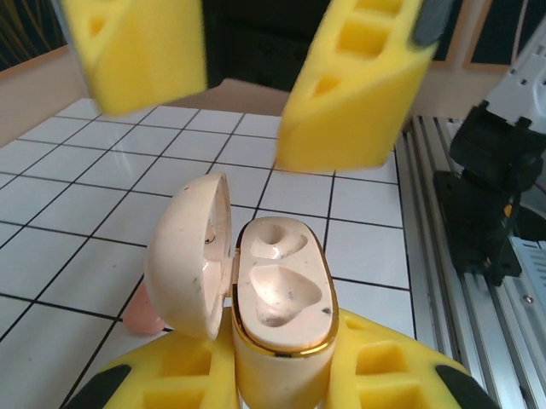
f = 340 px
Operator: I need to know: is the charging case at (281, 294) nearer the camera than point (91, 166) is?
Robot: yes
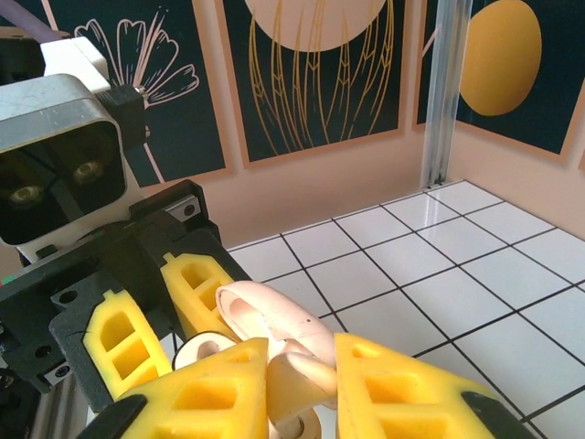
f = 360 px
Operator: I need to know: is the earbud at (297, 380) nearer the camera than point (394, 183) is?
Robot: yes
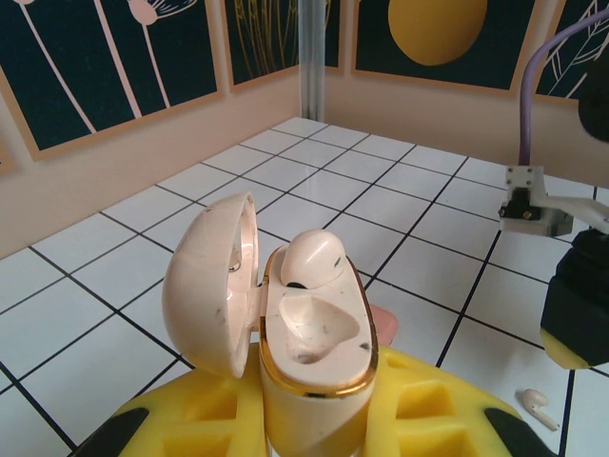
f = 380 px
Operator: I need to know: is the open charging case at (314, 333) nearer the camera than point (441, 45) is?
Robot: yes
